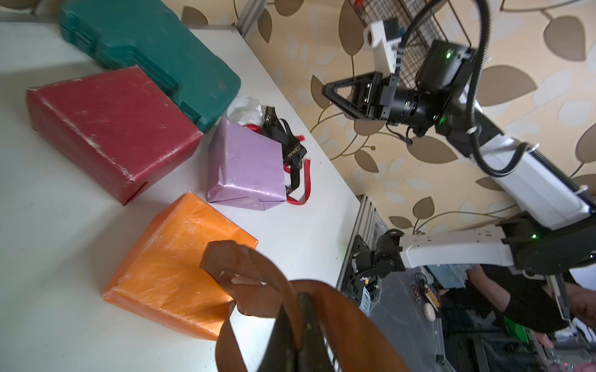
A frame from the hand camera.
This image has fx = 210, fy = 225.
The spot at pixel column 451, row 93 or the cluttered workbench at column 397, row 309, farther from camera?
Probably the cluttered workbench at column 397, row 309.
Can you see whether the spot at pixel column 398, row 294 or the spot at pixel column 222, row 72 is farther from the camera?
The spot at pixel column 398, row 294 is deeper.
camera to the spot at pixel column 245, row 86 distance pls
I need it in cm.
59cm.
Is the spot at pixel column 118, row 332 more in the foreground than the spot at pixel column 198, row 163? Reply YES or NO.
YES
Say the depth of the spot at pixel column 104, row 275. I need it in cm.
It's 26cm away.
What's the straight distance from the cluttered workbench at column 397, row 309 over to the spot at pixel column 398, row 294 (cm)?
It's about 5cm.
